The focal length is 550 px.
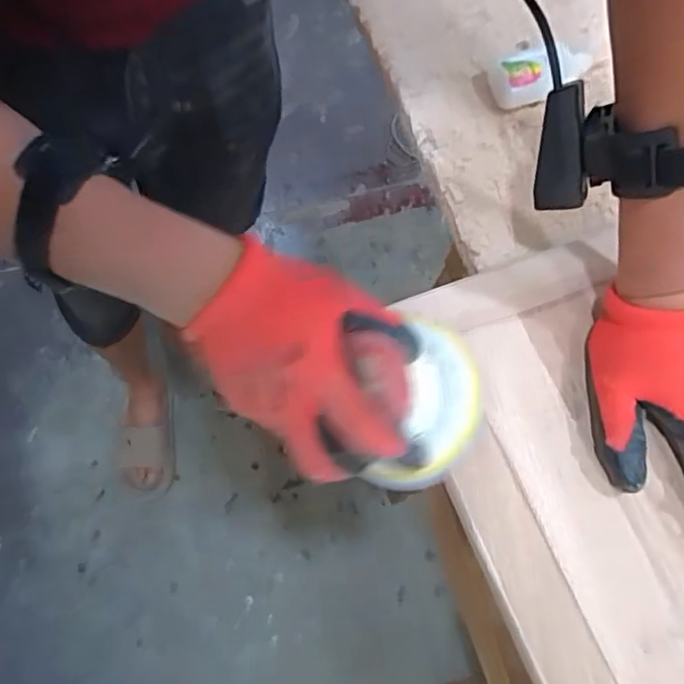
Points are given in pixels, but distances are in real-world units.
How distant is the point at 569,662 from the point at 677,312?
0.220 metres

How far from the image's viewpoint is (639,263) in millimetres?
361

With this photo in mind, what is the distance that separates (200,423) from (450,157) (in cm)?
80.5

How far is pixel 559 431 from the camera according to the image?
38.2cm

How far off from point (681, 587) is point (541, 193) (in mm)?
258

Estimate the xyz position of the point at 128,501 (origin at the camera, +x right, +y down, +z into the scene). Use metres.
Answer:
(-0.440, 0.328, 1.039)

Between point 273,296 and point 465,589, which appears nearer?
point 273,296

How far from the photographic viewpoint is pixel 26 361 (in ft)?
3.699

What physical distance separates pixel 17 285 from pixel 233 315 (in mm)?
1117

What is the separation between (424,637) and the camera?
1.001 m

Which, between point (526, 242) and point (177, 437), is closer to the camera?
point (526, 242)

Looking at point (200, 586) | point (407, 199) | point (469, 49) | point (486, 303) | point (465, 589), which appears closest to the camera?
point (486, 303)

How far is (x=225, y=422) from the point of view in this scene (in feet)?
3.654

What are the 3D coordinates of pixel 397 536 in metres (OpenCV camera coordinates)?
(0.101, 0.389, 1.072)

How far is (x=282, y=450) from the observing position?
1.105 metres

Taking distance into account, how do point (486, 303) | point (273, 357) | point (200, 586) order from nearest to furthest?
point (273, 357), point (486, 303), point (200, 586)

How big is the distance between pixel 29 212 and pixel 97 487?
0.899m

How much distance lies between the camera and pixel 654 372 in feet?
1.186

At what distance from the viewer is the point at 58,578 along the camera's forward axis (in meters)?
0.964

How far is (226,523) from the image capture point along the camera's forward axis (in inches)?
41.03

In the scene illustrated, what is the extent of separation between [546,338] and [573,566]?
0.151 m

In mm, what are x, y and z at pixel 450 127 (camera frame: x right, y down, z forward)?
(83, -172, 485)
